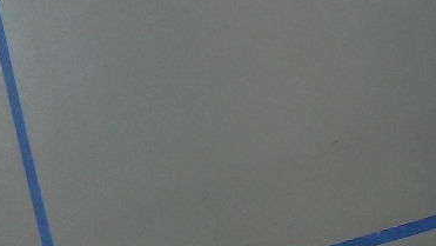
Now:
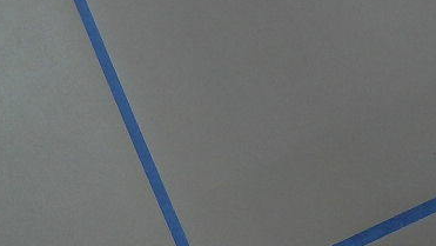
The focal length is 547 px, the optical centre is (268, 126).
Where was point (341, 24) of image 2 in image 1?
[226, 83]
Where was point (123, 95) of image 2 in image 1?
[22, 118]
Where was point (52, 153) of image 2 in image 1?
out of view
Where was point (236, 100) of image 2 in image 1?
[121, 139]
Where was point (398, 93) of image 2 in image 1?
[266, 157]
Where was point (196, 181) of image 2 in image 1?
[74, 209]
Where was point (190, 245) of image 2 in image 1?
out of view
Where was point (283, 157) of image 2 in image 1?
[154, 199]
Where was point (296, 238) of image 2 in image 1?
out of view
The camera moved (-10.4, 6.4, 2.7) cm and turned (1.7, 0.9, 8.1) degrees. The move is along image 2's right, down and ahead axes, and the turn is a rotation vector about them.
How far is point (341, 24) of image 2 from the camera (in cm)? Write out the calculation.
In image 1: (226, 83)
Lens distortion: small
Corrected for the turn = (226, 83) rotated by (-1.7, -0.9, -8.1) degrees = (213, 106)
Parallax in x = 213 − 341 = -128 px
Pixels from centre = 213 − 268 = -55 px
Depth = (focal length × move right − pixels from centre × move ahead) ÷ parallax = (547 × (-10.4) − (-55) × 2.7) ÷ (-128) = (-5688.8 − (-148.5)) ÷ (-128) = -5540.3 ÷ (-128) = 43.3 cm
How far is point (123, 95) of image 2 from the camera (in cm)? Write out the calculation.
In image 1: (22, 118)
Lens distortion: small
Corrected for the turn = (22, 118) rotated by (-1.7, -0.9, -8.1) degrees = (14, 170)
Parallax in x = 14 − 123 = -109 px
Pixels from centre = 14 − 268 = -254 px
Depth = (focal length × move right − pixels from centre × move ahead) ÷ parallax = (547 × (-10.4) − (-254) × 2.7) ÷ (-109) = (-5688.8 − (-685.8)) ÷ (-109) = -5003 ÷ (-109) = 45.9 cm
